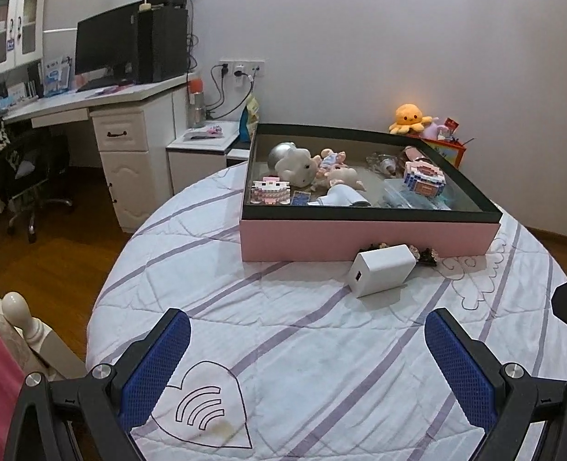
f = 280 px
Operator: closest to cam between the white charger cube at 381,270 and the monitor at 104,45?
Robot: white charger cube
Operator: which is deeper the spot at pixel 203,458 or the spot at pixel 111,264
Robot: spot at pixel 111,264
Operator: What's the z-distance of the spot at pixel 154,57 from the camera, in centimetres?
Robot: 99.4
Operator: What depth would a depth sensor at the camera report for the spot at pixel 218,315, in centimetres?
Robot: 20.6
